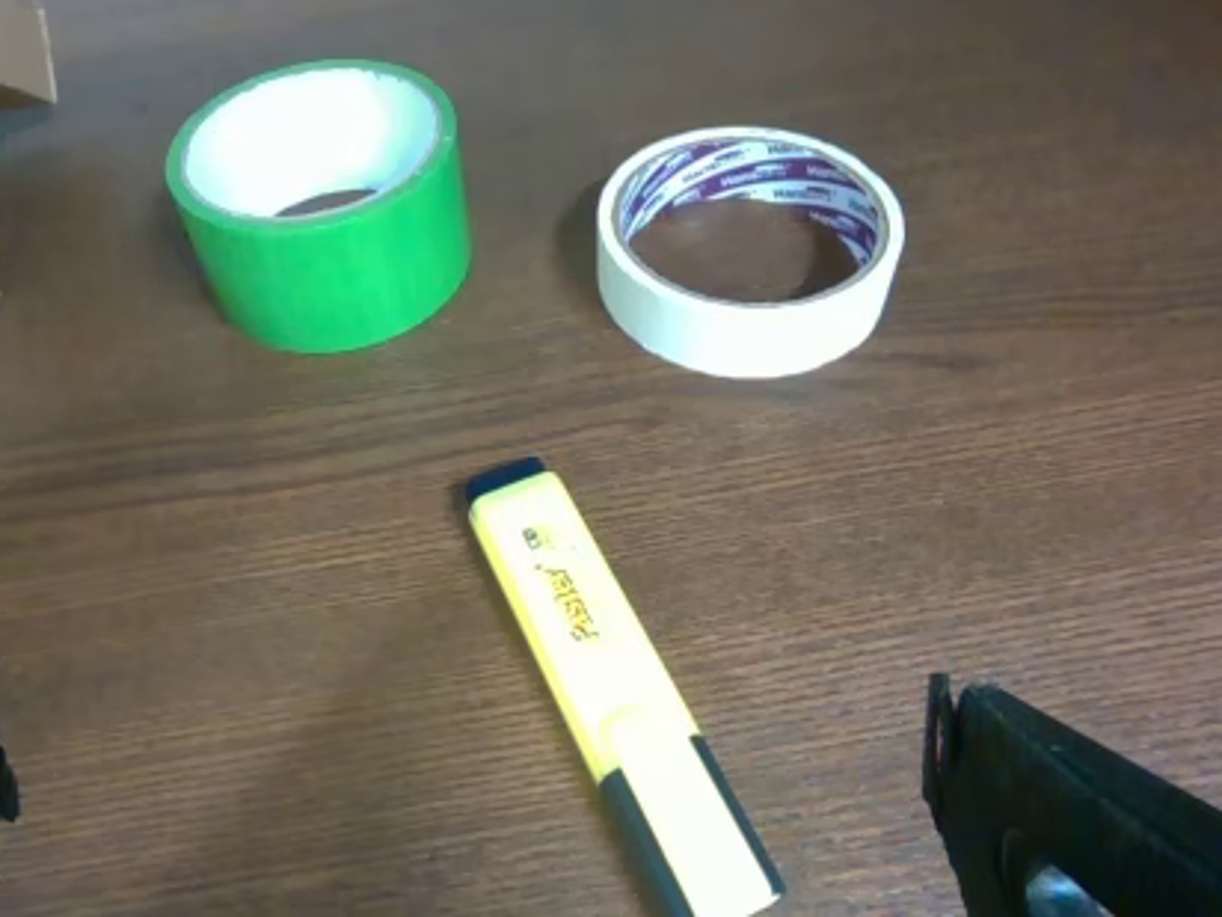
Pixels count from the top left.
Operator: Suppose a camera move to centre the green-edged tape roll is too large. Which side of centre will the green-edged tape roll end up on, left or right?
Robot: right
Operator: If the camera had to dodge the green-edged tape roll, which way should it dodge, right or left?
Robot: right
